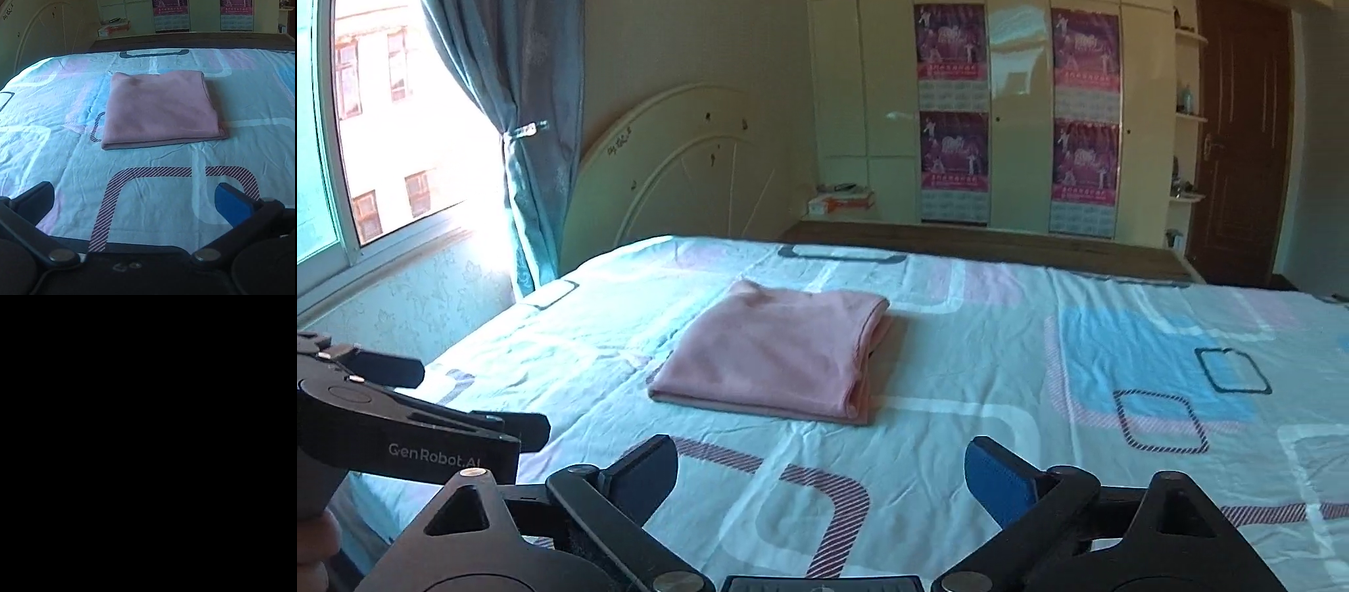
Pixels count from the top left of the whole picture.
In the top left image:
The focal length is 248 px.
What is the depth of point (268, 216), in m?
0.082
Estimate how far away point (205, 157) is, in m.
0.444
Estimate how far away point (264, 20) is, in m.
2.478
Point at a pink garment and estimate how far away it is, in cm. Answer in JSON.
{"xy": [161, 111], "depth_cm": 54.0}
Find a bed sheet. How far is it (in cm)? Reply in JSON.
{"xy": [258, 133], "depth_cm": 47.5}
